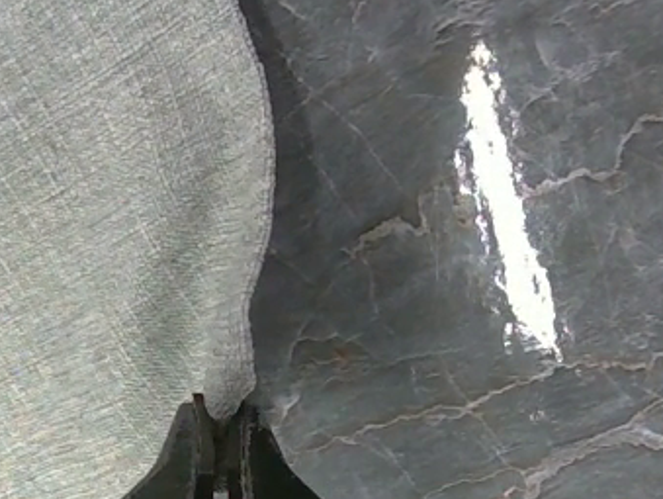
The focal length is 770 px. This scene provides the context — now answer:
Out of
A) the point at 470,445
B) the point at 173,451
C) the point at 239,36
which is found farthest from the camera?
the point at 470,445

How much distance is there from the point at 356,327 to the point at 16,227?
7.2 cm

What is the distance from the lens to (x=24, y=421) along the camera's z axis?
0.164 metres

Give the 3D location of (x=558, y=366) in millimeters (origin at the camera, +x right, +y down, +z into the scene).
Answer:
(44, 24, 156)

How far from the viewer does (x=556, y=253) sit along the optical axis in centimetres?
14.9

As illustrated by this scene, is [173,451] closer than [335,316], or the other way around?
[173,451]

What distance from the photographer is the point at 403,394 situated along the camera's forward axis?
0.160 meters

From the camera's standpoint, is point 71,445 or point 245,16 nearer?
point 245,16

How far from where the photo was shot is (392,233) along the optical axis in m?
0.149

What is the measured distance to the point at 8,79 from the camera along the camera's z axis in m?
0.140

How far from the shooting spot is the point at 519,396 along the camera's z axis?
159 mm

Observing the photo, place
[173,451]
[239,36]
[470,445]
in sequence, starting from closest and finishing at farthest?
[173,451], [239,36], [470,445]

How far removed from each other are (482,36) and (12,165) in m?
0.090

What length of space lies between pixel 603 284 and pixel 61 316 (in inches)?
4.24

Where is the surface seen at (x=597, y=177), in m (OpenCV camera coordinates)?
(0.047, -0.012, 0.144)

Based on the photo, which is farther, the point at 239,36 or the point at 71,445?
the point at 71,445

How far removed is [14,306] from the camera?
0.155m

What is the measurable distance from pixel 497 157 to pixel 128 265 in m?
0.073

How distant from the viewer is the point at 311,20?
0.138m

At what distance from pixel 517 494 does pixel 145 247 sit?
0.095 meters

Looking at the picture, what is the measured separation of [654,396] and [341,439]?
6.3 centimetres

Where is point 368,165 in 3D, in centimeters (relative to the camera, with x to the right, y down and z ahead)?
(0.6, -1.5, 14.5)

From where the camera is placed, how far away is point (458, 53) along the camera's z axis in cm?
13.8
